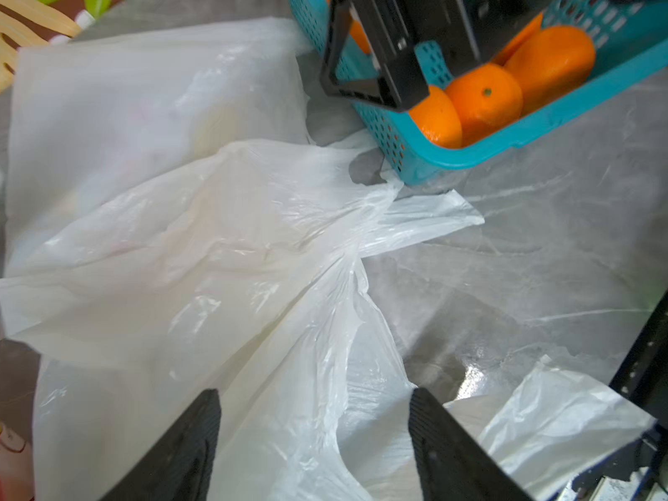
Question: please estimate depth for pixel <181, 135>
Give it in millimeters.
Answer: The camera is 289 millimetres from pixel <181, 135>.

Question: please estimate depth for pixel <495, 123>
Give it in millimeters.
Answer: The camera is 251 millimetres from pixel <495, 123>.

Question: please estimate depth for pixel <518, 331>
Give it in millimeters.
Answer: The camera is 266 millimetres from pixel <518, 331>.

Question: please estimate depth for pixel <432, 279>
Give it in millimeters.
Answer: The camera is 276 millimetres from pixel <432, 279>.

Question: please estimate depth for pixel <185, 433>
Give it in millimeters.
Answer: The camera is 70 millimetres from pixel <185, 433>.

